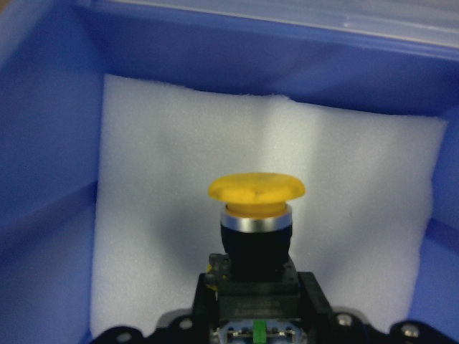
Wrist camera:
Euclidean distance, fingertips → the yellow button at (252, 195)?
2.2 in
